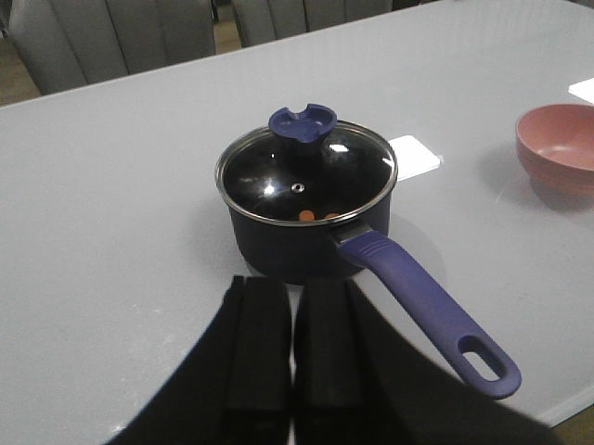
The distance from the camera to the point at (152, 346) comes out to 0.397 m.
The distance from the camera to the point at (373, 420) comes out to 0.073 m.
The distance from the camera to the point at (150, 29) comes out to 1.255 m.
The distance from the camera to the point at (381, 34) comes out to 0.907 m.
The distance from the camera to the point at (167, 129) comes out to 0.687 m.
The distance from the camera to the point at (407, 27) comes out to 0.922 m.
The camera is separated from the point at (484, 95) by 0.685 m.
